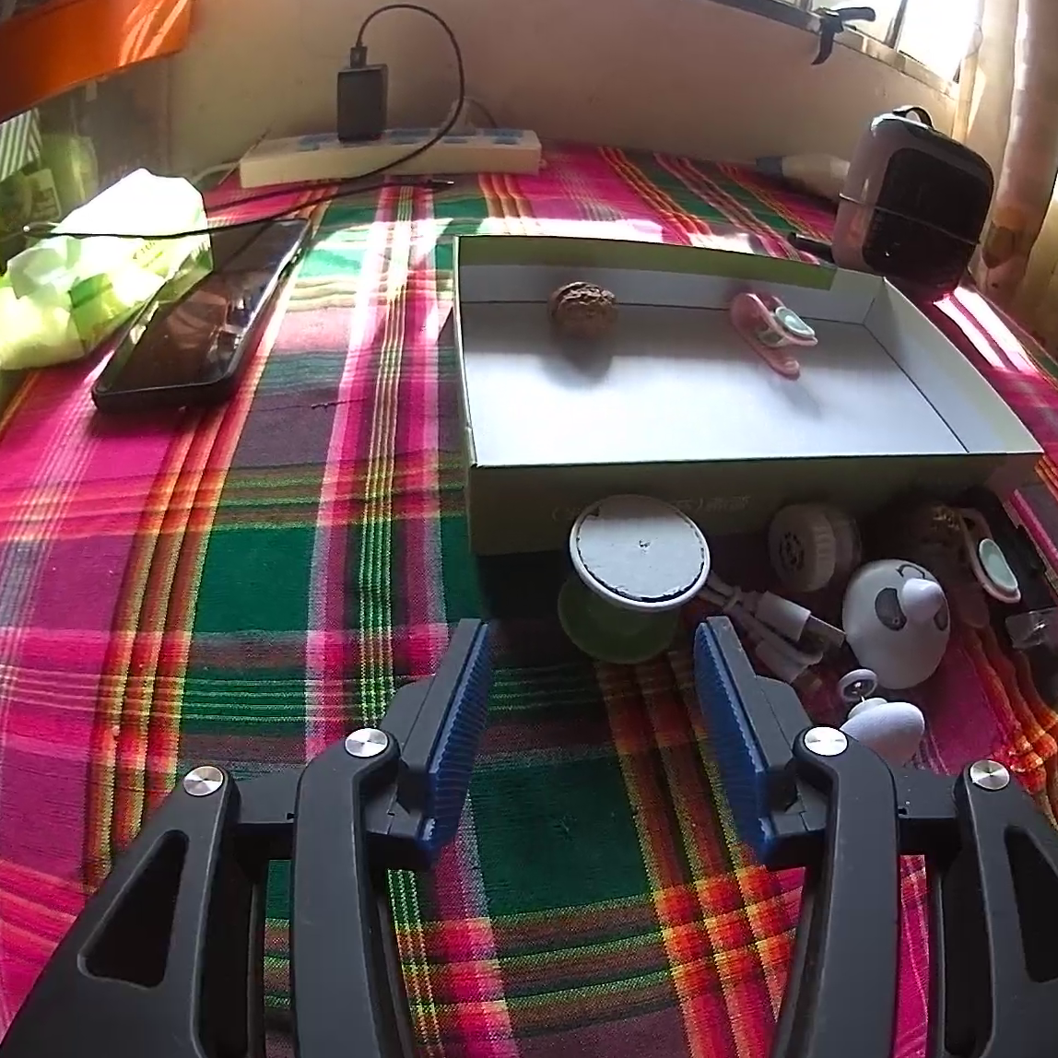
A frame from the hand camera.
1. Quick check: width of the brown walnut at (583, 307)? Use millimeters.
28 mm
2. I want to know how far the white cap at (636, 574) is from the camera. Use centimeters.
12.7 cm
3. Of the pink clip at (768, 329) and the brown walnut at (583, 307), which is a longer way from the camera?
the pink clip
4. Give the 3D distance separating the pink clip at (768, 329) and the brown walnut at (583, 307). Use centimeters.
9.5 cm
